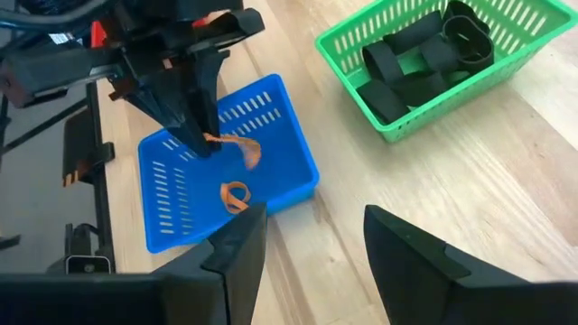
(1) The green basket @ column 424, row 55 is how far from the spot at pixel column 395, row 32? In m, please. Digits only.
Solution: 0.047
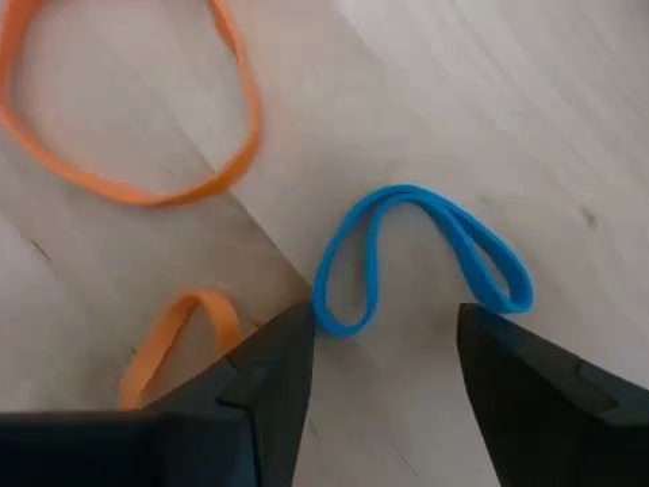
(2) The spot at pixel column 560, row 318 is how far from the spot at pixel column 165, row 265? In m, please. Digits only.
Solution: 0.100
